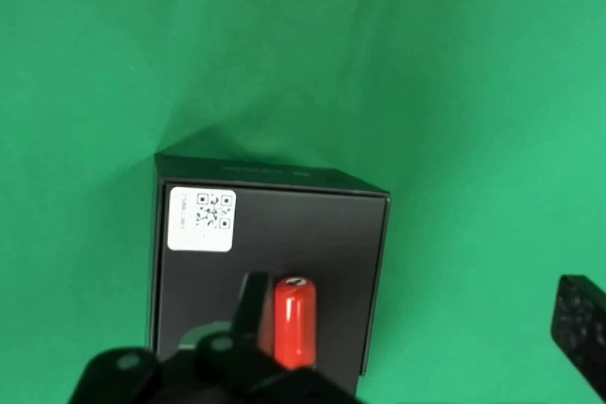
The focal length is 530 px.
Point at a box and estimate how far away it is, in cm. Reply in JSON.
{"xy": [315, 231], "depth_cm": 23.0}
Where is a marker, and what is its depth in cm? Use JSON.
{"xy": [295, 322], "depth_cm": 22.8}
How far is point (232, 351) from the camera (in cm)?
11.2
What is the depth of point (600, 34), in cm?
34.7
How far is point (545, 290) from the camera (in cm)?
38.5
